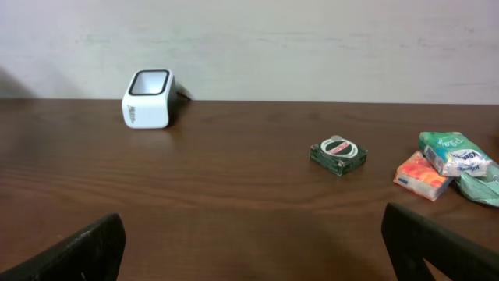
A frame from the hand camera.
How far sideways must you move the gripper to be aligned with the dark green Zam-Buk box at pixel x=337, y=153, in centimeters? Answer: 13.5 centimeters to the right or so.
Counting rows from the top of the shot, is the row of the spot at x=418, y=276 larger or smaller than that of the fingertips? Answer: The row number is larger for the spot at x=418, y=276.
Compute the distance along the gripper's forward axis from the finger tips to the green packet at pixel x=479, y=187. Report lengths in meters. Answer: Still 0.191 meters.
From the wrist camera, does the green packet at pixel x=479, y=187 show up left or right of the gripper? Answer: For the green packet at pixel x=479, y=187, it's right.
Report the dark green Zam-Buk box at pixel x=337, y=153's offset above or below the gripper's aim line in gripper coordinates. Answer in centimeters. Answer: For the arm to point straight at the dark green Zam-Buk box at pixel x=337, y=153, its up/down shift in the tool frame is 10.8 centimeters down.
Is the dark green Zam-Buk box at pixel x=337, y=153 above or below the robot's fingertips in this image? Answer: In the image, the dark green Zam-Buk box at pixel x=337, y=153 is above the robot's fingertips.
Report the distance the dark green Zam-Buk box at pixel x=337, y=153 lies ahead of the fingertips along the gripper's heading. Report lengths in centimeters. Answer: The dark green Zam-Buk box at pixel x=337, y=153: 27.1 centimeters.
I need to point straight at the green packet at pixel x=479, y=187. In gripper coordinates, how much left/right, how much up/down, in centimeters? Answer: To center the green packet at pixel x=479, y=187 on the tool axis, the gripper moves 29.0 centimeters to the right and 11.5 centimeters down.
